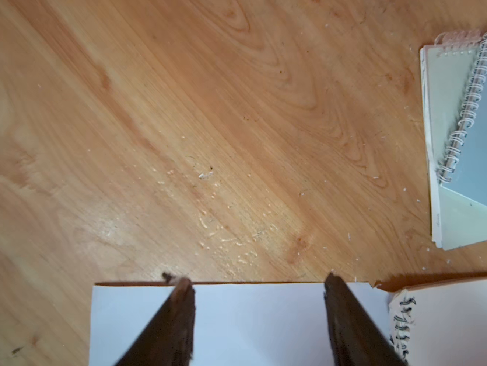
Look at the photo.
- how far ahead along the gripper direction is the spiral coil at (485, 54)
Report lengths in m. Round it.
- 0.20 m
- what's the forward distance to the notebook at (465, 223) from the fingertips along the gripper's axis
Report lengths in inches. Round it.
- 5 in
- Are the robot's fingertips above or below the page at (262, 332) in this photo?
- above
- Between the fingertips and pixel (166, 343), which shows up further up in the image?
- the fingertips
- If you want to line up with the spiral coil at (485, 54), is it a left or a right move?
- right
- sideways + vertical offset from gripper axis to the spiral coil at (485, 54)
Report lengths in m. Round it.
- right: 0.23 m, up: 0.06 m
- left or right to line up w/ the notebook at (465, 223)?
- right
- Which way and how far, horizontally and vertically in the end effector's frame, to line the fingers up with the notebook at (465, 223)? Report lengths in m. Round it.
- right: 0.21 m, down: 0.09 m
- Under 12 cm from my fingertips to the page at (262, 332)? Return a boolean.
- false
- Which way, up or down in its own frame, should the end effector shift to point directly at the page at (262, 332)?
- down
